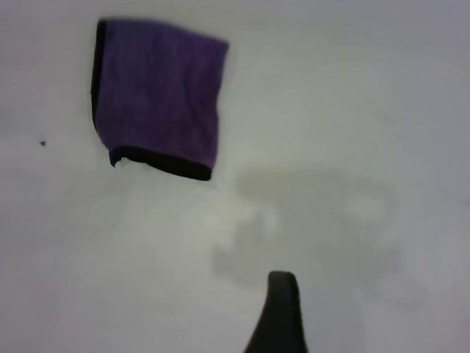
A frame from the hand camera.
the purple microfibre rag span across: 10.8 centimeters
